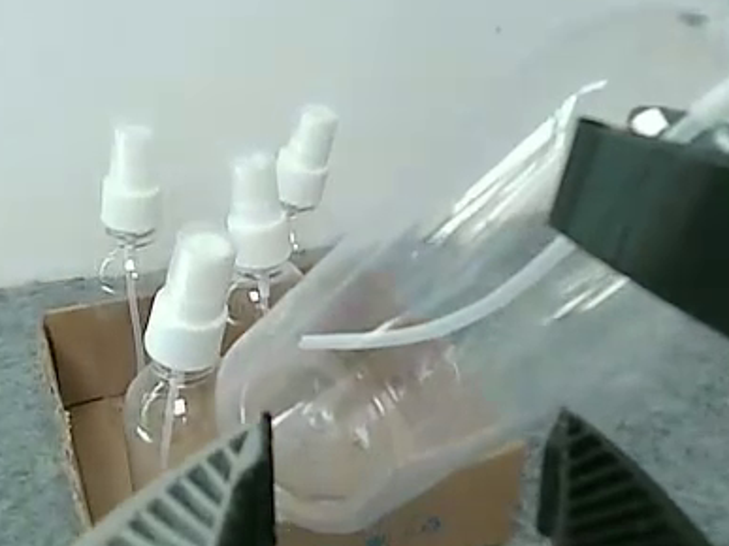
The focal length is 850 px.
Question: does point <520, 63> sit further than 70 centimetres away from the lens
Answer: no

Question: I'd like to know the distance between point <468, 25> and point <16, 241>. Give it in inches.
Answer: I'd say 11.6 inches.

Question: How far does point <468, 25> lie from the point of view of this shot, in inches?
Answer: Estimated at 20.2 inches.

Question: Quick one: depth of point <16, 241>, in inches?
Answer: 19.6 inches.

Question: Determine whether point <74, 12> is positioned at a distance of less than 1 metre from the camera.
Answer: yes

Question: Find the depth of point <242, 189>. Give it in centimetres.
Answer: The camera is 23.5 centimetres from point <242, 189>.

